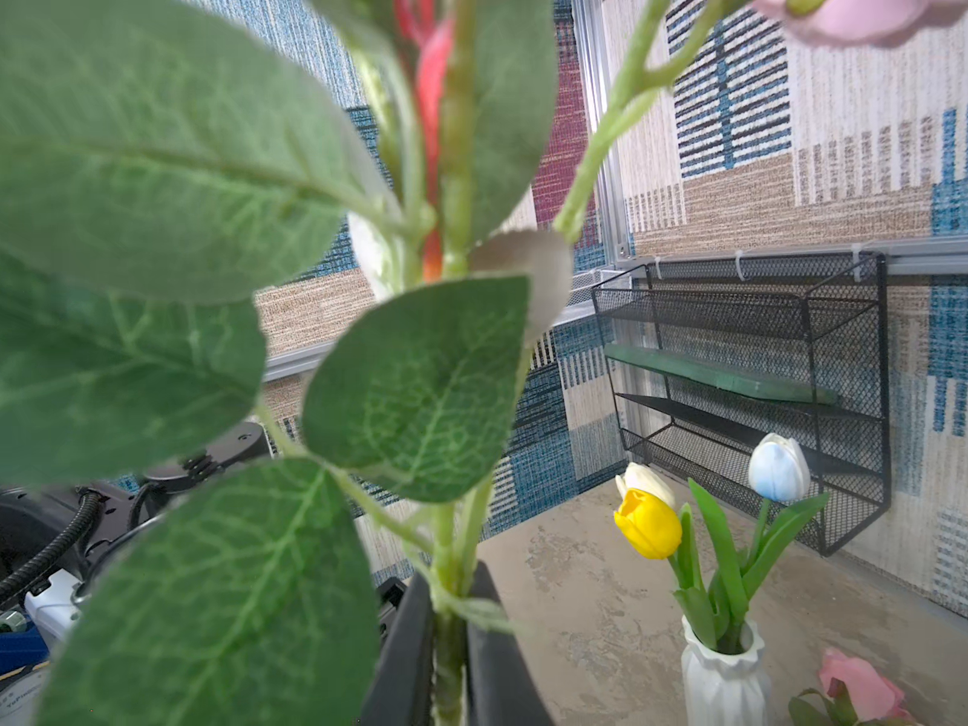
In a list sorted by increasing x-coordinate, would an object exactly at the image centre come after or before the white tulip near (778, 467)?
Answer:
before
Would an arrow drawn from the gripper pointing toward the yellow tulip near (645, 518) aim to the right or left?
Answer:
right
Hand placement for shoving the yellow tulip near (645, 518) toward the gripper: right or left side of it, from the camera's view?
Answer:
right
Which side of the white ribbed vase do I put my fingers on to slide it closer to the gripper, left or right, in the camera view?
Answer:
right
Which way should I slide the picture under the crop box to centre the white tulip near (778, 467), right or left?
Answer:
left
